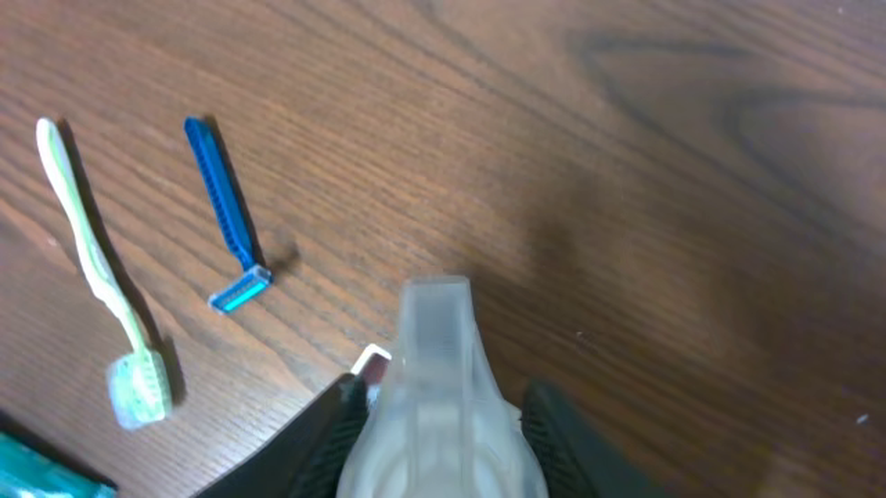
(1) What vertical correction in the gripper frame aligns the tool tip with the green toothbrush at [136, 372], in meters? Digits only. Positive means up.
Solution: -0.082
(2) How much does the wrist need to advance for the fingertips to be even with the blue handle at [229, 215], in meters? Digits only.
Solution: 0.160
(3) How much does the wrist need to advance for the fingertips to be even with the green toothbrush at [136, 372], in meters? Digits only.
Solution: 0.108
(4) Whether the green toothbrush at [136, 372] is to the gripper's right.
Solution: no
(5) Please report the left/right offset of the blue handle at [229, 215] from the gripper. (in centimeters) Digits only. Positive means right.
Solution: -11.7
